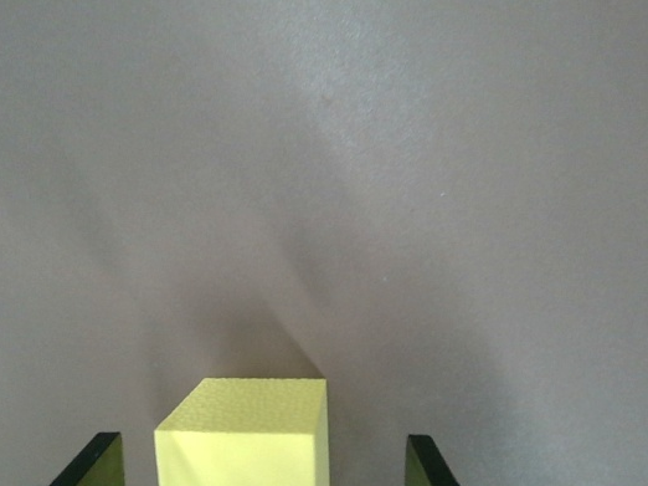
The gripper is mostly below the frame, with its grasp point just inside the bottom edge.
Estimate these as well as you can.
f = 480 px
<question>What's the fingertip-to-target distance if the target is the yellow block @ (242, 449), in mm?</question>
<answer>Something like 13 mm.</answer>
